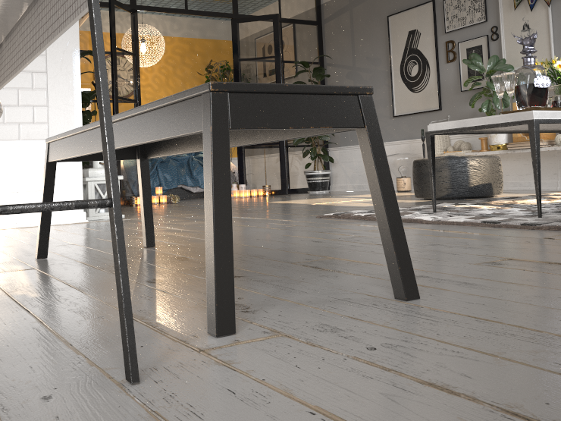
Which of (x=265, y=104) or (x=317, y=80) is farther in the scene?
(x=317, y=80)

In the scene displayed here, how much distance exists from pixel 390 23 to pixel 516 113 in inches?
201

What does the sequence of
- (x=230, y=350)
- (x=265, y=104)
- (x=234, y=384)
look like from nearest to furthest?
(x=234, y=384) → (x=230, y=350) → (x=265, y=104)

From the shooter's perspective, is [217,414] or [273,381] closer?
[217,414]

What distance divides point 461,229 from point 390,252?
1516mm

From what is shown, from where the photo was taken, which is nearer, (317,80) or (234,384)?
(234,384)

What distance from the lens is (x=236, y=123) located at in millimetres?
1268

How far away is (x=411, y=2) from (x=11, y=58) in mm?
6305

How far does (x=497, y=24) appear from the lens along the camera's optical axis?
6.51 metres

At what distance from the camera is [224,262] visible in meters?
1.22

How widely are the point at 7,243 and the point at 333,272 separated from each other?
2.19 m

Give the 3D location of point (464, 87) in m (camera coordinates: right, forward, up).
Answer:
(1.95, 6.95, 1.29)

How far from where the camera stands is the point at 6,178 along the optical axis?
183 inches

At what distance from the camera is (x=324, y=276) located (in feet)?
5.95

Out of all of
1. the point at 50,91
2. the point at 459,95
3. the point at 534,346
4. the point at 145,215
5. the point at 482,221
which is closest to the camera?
the point at 534,346

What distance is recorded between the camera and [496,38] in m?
6.52

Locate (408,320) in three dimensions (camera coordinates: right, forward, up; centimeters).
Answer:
(23, 124, -20)

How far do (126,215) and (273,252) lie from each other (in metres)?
3.50

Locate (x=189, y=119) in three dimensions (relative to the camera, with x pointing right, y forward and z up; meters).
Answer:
(-0.18, 1.34, 0.18)

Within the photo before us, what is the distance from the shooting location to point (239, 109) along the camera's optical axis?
4.19 ft

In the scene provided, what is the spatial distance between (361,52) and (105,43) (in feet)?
10.4

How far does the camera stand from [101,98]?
1.01 metres

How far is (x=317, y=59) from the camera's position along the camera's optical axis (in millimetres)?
9172
